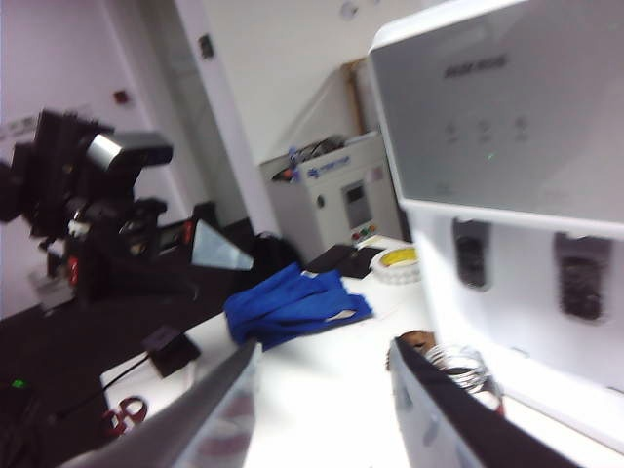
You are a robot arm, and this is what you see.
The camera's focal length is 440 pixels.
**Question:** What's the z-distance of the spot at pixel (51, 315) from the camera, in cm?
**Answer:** 312.5

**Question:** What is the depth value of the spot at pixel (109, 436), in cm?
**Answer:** 57.3

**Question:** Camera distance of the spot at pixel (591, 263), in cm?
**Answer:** 33.2

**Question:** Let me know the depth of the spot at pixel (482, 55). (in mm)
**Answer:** 317

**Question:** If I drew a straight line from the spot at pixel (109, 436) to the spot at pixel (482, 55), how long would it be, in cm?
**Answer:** 60.4

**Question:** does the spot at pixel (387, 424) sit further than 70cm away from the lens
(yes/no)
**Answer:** No

